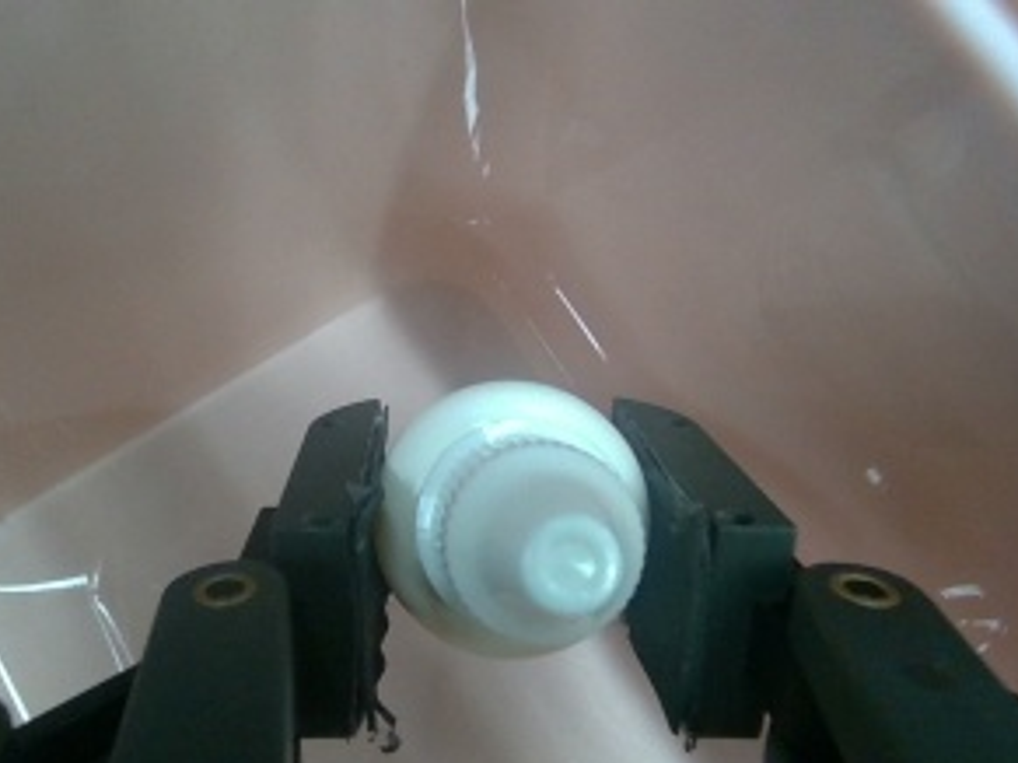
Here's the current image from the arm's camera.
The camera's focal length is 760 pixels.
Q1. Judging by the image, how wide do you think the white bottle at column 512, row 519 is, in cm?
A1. Probably around 2.8 centimetres.

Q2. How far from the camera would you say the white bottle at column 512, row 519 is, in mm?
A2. 75 millimetres or so.

